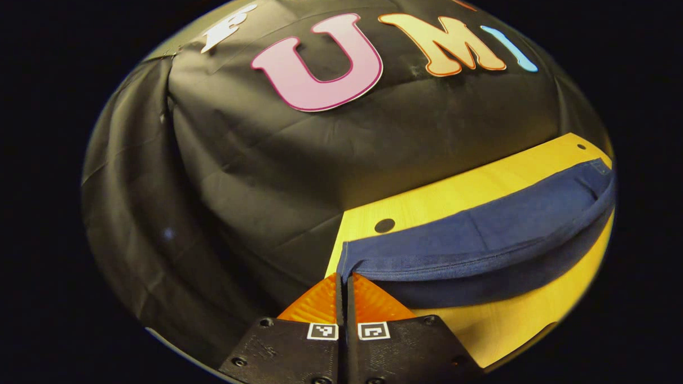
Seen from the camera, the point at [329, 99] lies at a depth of 40.3 centimetres.
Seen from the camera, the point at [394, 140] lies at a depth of 44.2 centimetres.
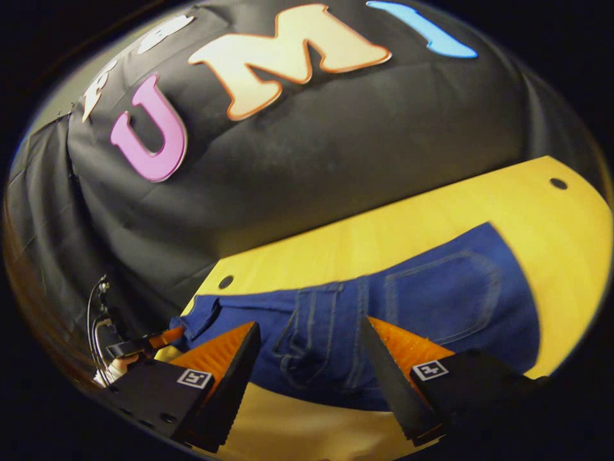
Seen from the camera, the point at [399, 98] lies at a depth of 29.8 centimetres.
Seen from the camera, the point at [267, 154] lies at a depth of 41.4 centimetres.
